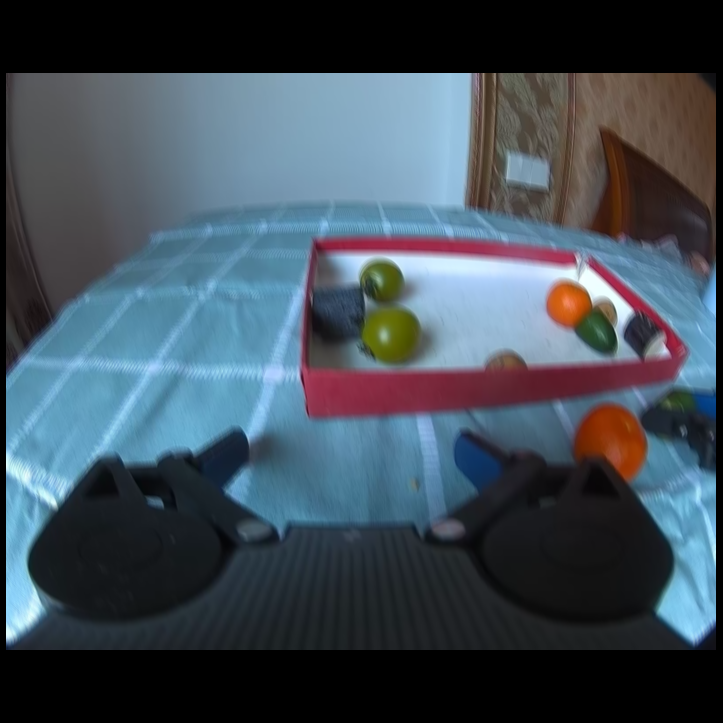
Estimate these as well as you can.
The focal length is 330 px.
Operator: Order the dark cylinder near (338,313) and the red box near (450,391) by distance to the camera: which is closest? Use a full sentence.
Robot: Comparing the dark cylinder near (338,313) with the red box near (450,391), the nearer to the camera is the red box.
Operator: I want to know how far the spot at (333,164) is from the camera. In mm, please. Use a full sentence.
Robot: The estimated depth of the spot at (333,164) from the camera is 724 millimeters.
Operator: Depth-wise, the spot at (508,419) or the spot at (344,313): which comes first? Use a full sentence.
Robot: Weighing the spot at (508,419) against the spot at (344,313) for camera distance, the nearer is the spot at (508,419).
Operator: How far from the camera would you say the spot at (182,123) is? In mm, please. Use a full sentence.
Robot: From the lens, the spot at (182,123) is about 568 millimeters away.
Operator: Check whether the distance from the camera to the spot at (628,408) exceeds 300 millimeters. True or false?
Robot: false
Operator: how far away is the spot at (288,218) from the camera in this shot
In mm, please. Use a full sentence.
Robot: The estimated depth of the spot at (288,218) from the camera is 508 millimeters.
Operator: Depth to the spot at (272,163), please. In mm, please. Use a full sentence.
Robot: As far as I can tell, the spot at (272,163) is 689 millimeters from the camera.
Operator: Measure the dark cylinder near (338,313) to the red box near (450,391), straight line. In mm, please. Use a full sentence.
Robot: distance from the dark cylinder near (338,313) to the red box near (450,391) is roughly 84 millimeters
